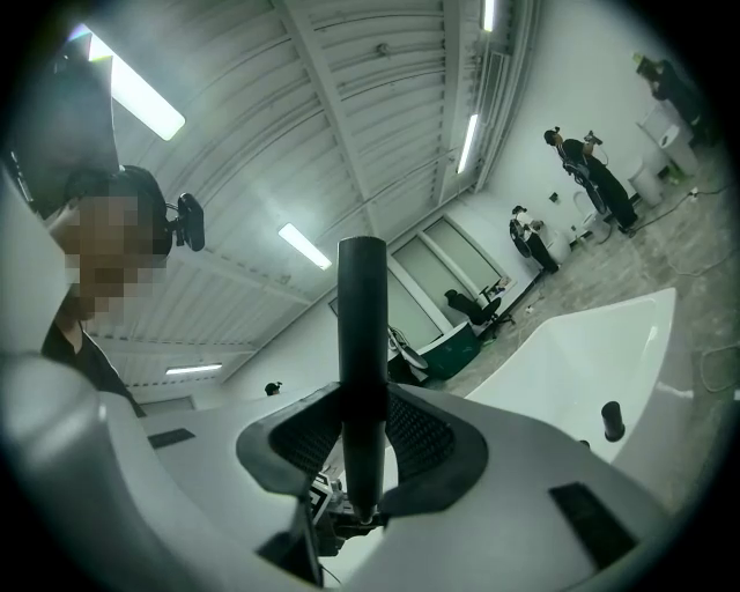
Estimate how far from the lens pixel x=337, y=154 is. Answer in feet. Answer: 4.9 feet
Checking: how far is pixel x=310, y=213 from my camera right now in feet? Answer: 6.3 feet
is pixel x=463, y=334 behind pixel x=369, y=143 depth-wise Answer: yes
